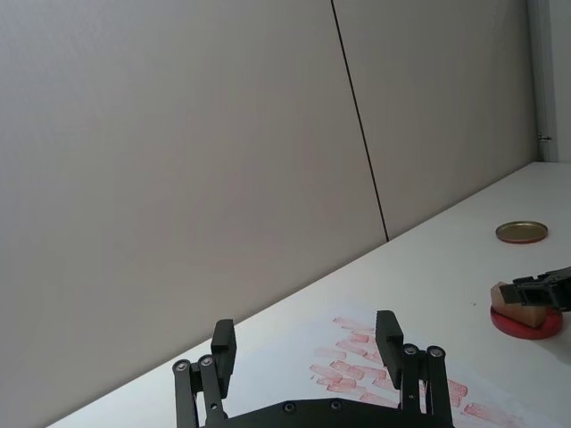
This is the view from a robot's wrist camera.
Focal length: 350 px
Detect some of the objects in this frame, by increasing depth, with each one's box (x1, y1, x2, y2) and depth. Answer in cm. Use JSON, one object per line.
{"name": "red ink pad", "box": [490, 308, 563, 340], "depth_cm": 33.3}
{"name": "white paper sheet", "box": [225, 308, 562, 428], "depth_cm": 38.4}
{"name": "gold jar lid", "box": [495, 221, 548, 243], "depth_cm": 51.6}

